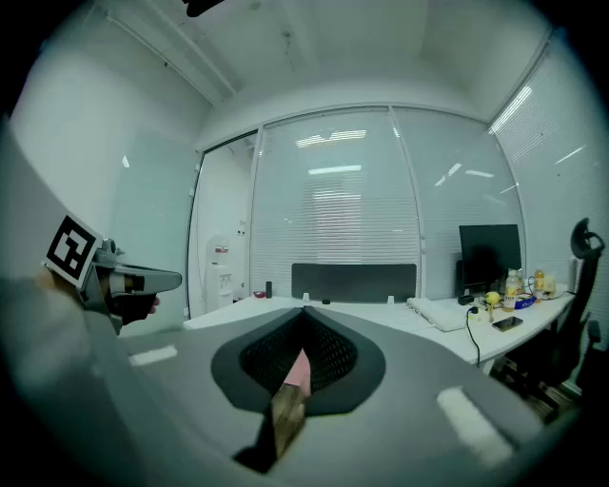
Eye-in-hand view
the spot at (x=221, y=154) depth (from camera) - 2093 millimeters.
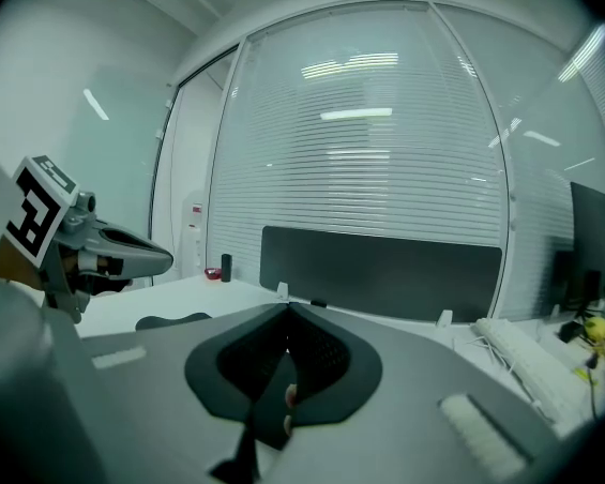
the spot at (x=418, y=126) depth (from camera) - 388 millimeters.
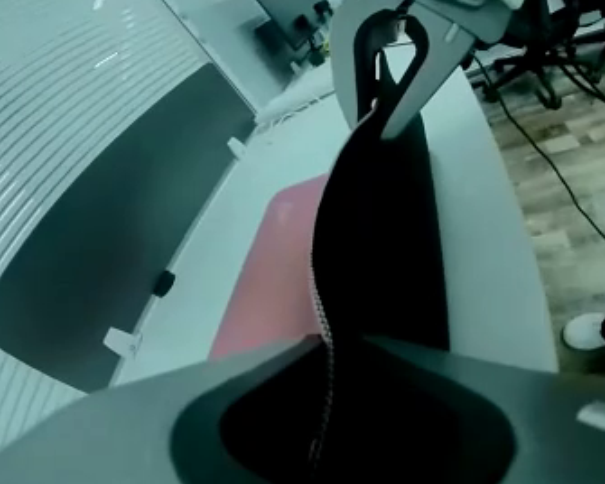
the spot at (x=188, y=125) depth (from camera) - 591 millimeters.
